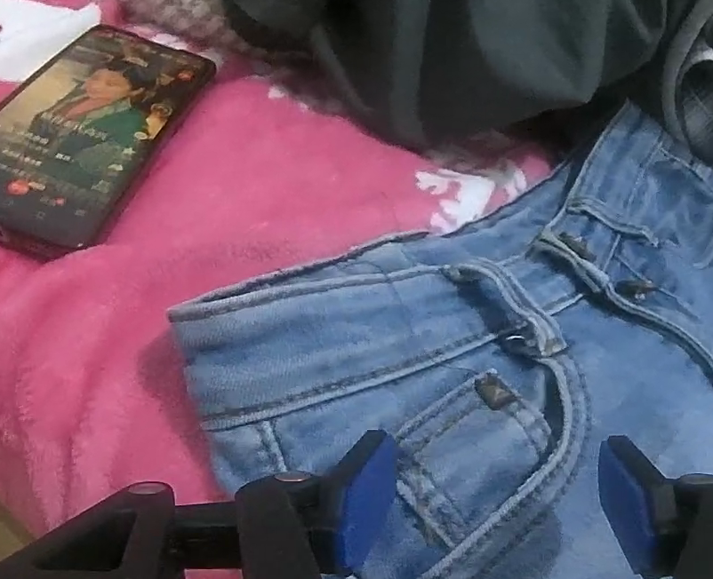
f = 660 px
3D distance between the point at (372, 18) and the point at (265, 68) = 7.6 cm
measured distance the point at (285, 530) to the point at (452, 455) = 9.7 cm
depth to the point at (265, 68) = 34.9 cm
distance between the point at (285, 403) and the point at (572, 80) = 21.5 cm
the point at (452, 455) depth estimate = 17.6 cm
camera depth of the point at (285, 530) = 8.7 cm
